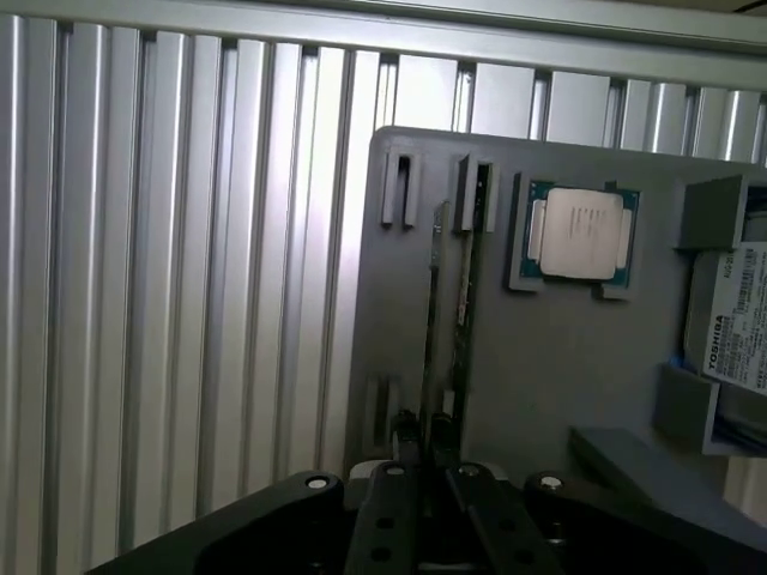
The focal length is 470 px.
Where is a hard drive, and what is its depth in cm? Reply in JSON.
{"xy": [737, 316], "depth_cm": 20.0}
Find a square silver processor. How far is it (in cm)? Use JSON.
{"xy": [581, 234], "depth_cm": 22.1}
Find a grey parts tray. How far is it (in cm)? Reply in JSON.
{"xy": [563, 361], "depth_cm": 23.8}
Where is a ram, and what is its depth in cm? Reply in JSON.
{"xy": [461, 301], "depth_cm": 22.9}
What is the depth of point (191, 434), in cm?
24.4
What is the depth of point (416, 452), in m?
0.125
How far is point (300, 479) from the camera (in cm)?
9.9
